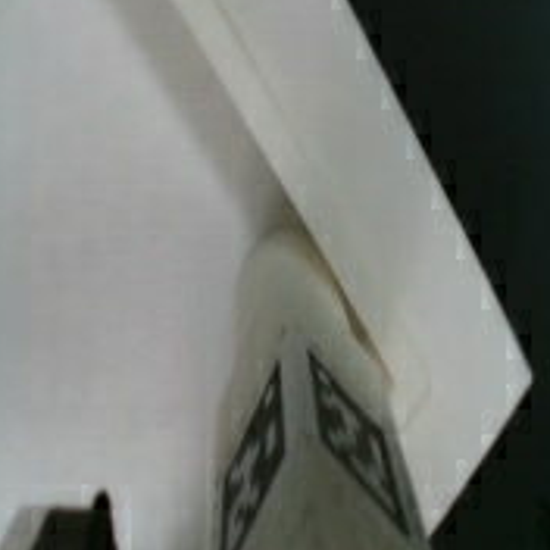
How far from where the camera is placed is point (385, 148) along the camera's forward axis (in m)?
0.118

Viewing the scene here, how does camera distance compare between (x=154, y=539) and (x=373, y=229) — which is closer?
(x=373, y=229)

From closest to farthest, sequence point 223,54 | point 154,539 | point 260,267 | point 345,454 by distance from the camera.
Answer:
point 345,454 < point 223,54 < point 260,267 < point 154,539

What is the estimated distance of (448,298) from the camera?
12.8 cm

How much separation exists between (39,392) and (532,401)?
0.526 feet

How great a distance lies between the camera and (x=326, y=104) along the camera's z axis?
0.116 m

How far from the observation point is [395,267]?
0.125 meters

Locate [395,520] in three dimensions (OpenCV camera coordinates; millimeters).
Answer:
(21, 24, 85)

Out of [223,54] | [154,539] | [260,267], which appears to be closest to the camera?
[223,54]

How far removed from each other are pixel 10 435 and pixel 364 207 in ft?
0.380

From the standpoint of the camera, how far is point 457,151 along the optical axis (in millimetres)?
148

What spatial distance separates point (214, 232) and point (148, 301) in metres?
0.023

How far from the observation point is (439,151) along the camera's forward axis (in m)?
0.148

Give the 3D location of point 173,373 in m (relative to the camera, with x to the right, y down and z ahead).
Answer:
(-0.032, 0.017, 0.155)

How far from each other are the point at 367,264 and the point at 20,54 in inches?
3.82

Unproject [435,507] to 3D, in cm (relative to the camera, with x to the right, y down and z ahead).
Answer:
(4.6, 3.8, 14.1)

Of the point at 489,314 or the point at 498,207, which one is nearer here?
the point at 489,314

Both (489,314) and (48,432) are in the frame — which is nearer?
(489,314)

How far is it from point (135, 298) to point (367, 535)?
94 millimetres

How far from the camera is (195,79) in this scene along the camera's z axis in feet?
0.452

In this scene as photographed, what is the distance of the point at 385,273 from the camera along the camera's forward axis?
0.411 ft

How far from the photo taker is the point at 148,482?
0.531 feet

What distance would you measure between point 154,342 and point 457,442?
0.297 feet
